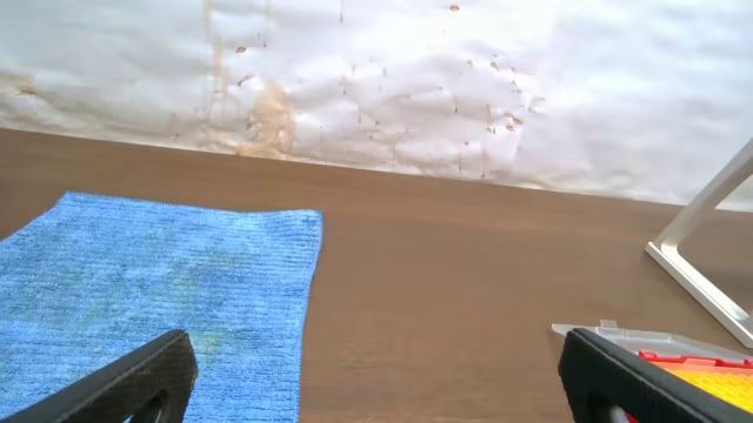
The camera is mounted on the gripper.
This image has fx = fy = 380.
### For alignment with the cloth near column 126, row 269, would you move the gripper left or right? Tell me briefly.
Left, that's it.

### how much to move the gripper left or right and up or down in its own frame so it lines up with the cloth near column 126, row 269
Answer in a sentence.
Move 24 centimetres to the left and 13 centimetres down.

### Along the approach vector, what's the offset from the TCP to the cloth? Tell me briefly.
About 20 centimetres.

